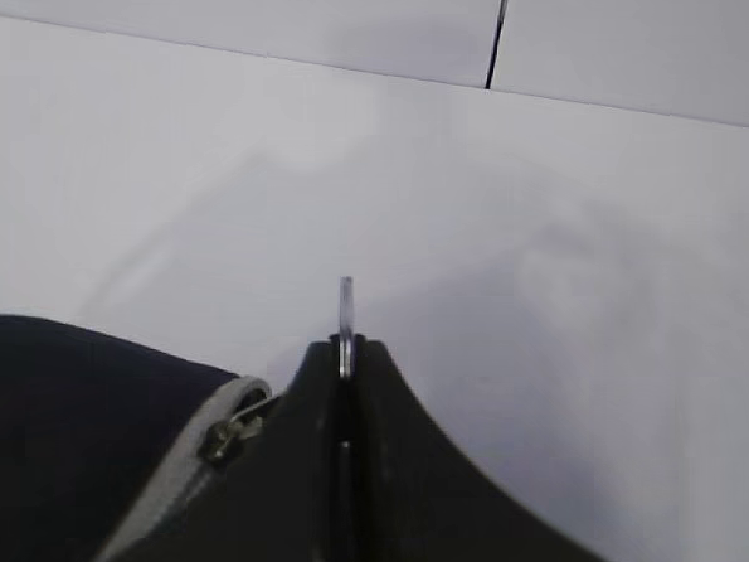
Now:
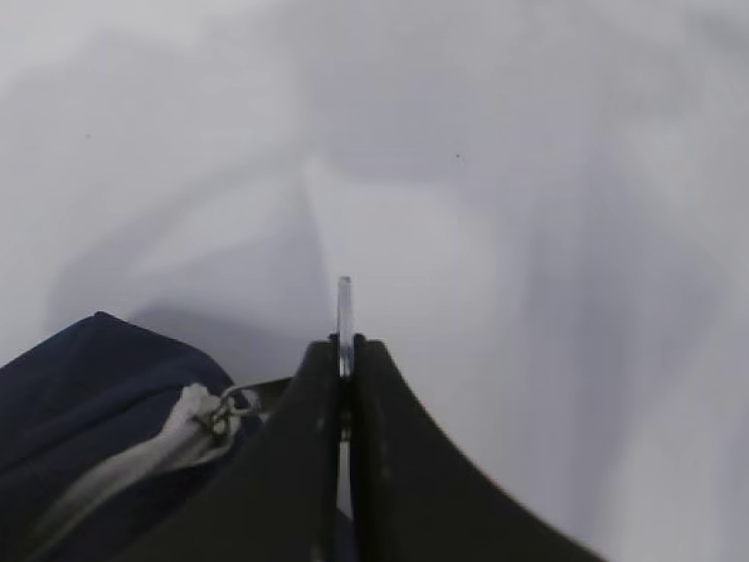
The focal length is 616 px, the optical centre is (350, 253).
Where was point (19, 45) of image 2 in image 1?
[188, 250]
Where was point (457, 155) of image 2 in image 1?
[485, 375]
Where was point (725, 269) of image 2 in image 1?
[669, 487]
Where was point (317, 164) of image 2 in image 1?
hidden
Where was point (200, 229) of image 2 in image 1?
hidden
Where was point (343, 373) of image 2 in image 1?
on the gripper
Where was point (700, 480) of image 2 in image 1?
out of view
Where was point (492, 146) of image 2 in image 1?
[510, 373]
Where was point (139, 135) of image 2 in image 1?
[261, 324]
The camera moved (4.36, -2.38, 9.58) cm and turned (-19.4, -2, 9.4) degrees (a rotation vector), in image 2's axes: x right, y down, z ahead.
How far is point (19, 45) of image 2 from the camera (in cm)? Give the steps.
In image 1: (188, 250)
Lens distortion: small
With the camera's turn undone = (188, 250) rotated by (19.4, 2, -9.4) degrees = (187, 62)
Parallax in x = 187 - 19 = 168 px
Pixels from centre = 187 - 350 = -163 px
Depth = (focal length × move right - pixels from centre × move ahead) / parallax = (616 × 4.36 - (-163) × 9.58) / 168 = (2685.76 - (-1561.54)) / 168 = 4247.3 / 168 = 25.3 cm
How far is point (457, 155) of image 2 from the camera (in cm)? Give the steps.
In image 1: (485, 375)
Lens distortion: small
With the camera's turn undone = (485, 375) rotated by (19.4, 2, -9.4) degrees = (508, 140)
Parallax in x = 508 - 457 = 51 px
Pixels from centre = 508 - 350 = 158 px
Depth = (focal length × move right - pixels from centre × move ahead) / parallax = (616 × 4.36 - 158 × 9.58) / 51 = (2685.76 - 1513.64) / 51 = 1172.12 / 51 = 23.0 cm
